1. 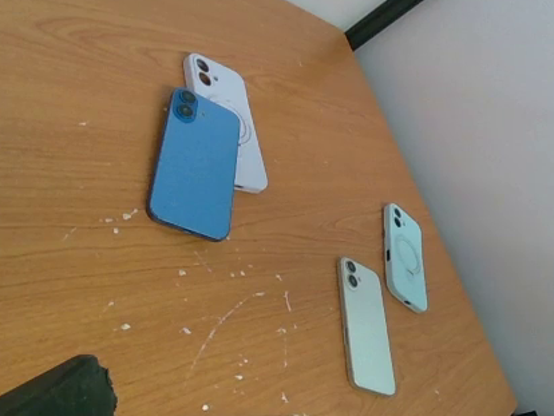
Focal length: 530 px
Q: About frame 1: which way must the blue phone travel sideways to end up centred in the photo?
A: right
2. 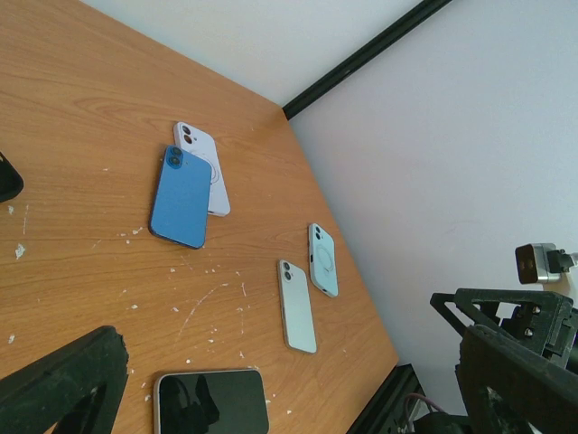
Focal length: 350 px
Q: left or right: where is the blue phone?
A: left
